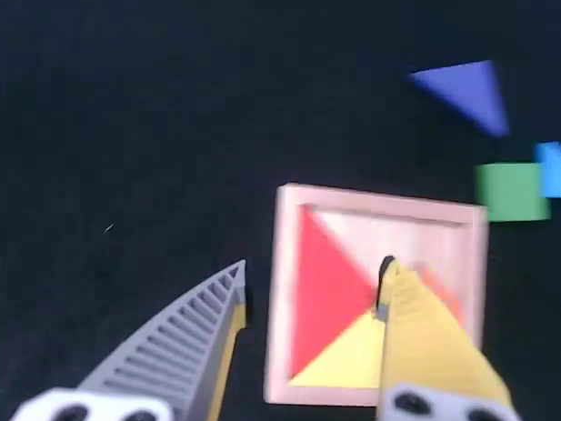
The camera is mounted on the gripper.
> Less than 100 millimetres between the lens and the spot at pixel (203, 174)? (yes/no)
no
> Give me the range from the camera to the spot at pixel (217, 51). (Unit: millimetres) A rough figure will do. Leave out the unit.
229
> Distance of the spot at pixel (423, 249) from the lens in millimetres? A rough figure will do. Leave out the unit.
245
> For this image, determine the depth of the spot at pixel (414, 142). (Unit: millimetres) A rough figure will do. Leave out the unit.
247
